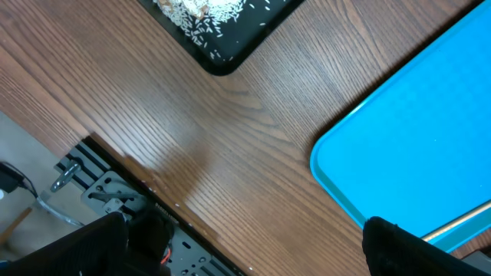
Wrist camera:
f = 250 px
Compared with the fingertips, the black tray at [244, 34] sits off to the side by 0.003 m left.
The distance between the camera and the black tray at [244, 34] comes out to 0.302 m.
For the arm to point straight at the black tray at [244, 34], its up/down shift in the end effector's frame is 0.054 m up.
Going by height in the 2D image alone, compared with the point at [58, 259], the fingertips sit higher.
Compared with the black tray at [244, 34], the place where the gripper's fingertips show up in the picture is lower.
